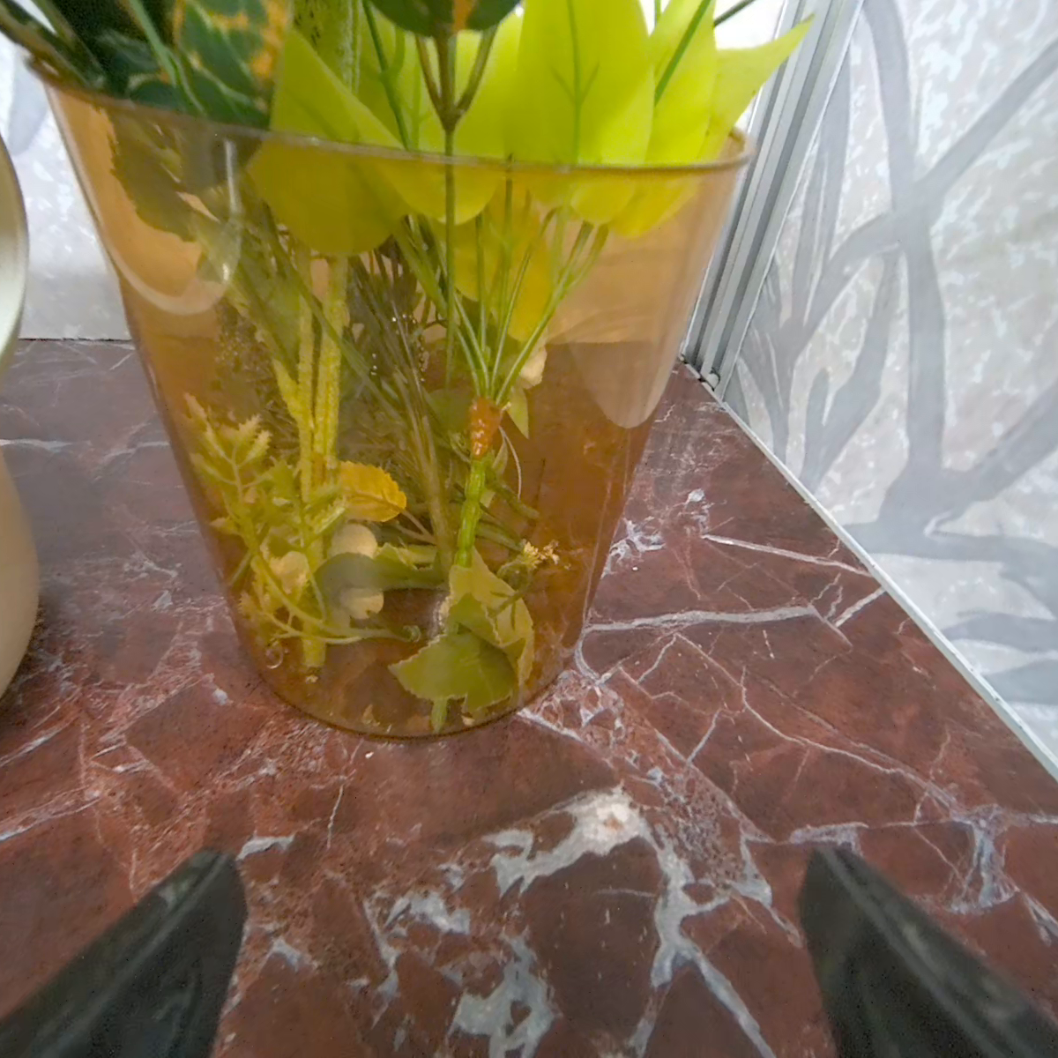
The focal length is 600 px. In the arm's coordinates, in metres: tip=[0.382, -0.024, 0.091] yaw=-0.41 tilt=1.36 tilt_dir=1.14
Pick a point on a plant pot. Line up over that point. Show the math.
Plant pot: pixel (412, 324)
Spot straight below the gripper: (488, 1038)
Error right in the image ≈ -0.027 m
Error up in the image ≈ 0.069 m
Image right, in the arm's axes = (cos(yaw), sin(yaw)) = (cos(-0.41), sin(-0.41)) = (0.917, -0.399)
Image up, in the arm's axes = (-sin(yaw), cos(yaw)) = (0.399, 0.917)
Move = error right * image right + error up * image up = -0.027 * (0.917, -0.399) + 0.069 * (0.399, 0.917) = (0.003, 0.074) m
Goal = tip + move = (0.382, -0.024) + (0.003, 0.074) = (0.385, 0.050) m
Length of the move = sqrt(0.003^2 + 0.074^2) = 0.074 m
Lined up before moving (within 0.02 m)? 0.074 >= 0.02, so no
